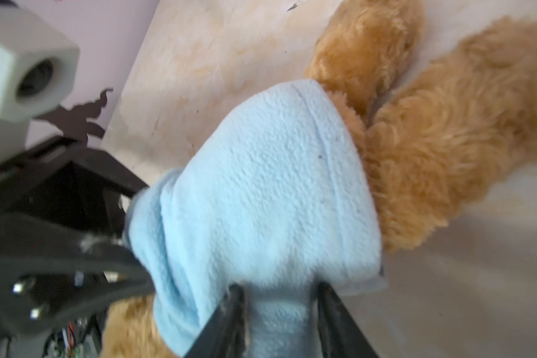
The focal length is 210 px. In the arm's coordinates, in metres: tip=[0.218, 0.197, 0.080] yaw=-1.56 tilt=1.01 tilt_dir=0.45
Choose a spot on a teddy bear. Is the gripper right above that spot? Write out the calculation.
Teddy bear: at (493, 109)
Spot straight below the gripper: (275, 294)
Error right in the image ≈ 0.095 m
Error up in the image ≈ 0.064 m
Image right, in the arm's axes = (cos(yaw), sin(yaw)) = (cos(-1.56), sin(-1.56)) = (0.011, -1.000)
Image up, in the arm's axes = (-sin(yaw), cos(yaw)) = (1.000, 0.011)
Move = error right · image right + error up · image up = 0.095 · (0.011, -1.000) + 0.064 · (1.000, 0.011) = (0.065, -0.094) m
Goal = tip + move = (0.218, 0.197) + (0.065, -0.094) = (0.283, 0.103) m
Distance to move = √(0.065² + (-0.094)²) = 0.114 m
Lined up (within 0.02 m)? 0.114 ≥ 0.02, so no
